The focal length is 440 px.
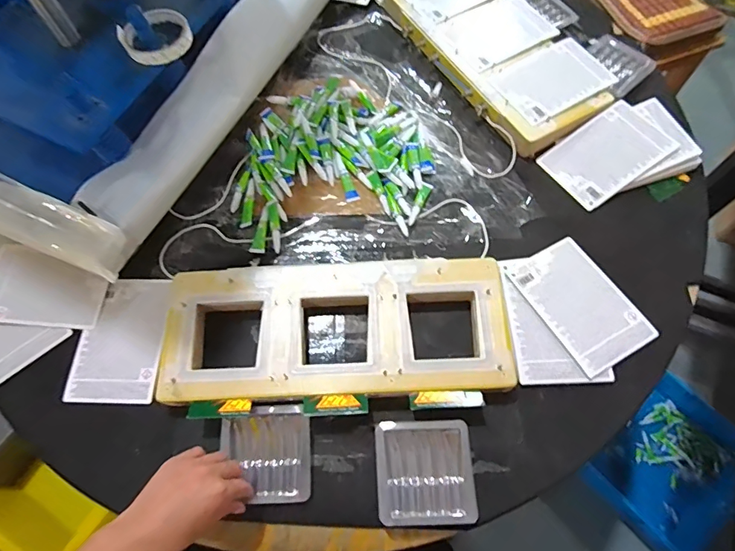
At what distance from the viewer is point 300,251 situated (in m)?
0.639

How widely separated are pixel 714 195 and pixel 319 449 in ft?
3.453

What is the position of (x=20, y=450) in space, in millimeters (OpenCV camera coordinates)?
(-604, 305, 773)

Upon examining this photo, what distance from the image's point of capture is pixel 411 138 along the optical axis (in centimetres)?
69.0

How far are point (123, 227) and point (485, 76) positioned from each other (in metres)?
0.584

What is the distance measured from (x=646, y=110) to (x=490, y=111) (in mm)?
235

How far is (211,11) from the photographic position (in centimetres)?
65.0

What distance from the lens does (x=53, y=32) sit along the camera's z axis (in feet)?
1.956

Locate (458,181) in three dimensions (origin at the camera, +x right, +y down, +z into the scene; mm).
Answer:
(139, -143, 675)

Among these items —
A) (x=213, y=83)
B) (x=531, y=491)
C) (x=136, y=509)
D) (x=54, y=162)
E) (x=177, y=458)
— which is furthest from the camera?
(x=213, y=83)

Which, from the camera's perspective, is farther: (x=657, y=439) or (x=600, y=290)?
(x=657, y=439)

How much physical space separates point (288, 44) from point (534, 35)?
410 mm

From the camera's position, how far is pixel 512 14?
75.8 centimetres

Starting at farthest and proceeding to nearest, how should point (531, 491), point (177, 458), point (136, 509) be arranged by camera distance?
1. point (531, 491)
2. point (177, 458)
3. point (136, 509)

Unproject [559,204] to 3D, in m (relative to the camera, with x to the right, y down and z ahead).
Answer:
(0.281, -0.104, 0.651)

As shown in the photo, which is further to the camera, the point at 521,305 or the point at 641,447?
the point at 641,447

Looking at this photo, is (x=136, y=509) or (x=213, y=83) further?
(x=213, y=83)

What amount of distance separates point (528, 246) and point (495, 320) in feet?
0.462

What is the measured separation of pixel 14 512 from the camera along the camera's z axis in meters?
0.794

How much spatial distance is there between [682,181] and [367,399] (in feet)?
1.850

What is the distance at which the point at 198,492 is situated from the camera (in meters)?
0.413

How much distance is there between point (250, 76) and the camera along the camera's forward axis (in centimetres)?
67.5

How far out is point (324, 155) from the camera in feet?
2.231
